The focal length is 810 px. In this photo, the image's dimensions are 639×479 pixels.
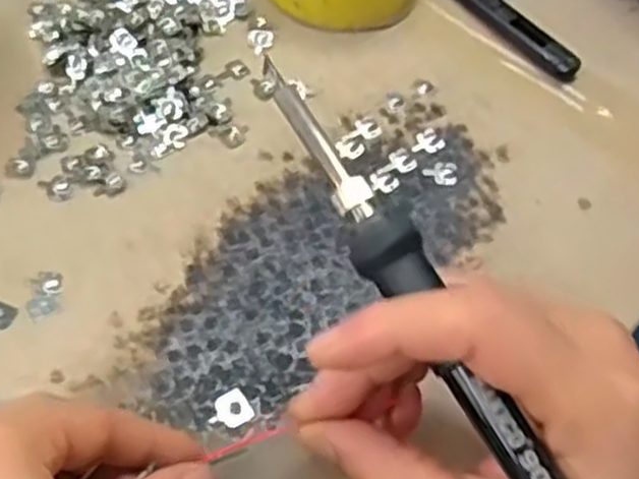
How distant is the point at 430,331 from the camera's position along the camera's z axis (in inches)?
8.79

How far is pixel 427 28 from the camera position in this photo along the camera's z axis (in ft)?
1.462

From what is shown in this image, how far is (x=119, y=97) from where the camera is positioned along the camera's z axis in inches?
15.42

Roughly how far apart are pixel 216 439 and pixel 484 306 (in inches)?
5.31

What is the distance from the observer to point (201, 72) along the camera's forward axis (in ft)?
1.351

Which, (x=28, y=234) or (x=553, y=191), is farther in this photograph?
(x=553, y=191)

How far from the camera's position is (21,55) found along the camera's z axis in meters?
0.407

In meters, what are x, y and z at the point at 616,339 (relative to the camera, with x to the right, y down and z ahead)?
(0.087, 0.029, 0.244)

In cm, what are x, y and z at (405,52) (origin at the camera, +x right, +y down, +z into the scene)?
(4.5, -9.9, 43.5)

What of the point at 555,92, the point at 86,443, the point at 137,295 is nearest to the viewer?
the point at 86,443

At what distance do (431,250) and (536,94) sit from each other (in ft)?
0.379

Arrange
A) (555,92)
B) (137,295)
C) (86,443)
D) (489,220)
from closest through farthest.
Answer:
(86,443)
(137,295)
(489,220)
(555,92)

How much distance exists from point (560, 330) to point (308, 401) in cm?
8.3

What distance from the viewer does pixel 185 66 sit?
0.409m

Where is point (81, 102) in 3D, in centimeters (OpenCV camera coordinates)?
(-11.7, -6.7, 39.4)

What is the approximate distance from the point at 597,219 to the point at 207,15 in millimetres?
223

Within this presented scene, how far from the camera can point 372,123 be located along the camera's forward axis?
1.329 ft

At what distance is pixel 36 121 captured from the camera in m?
0.386

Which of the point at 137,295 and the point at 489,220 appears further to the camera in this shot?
the point at 489,220

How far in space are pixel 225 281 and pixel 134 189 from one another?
6.4cm

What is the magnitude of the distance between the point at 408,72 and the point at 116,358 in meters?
0.212

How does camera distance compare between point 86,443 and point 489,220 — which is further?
point 489,220

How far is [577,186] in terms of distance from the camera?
0.398 m
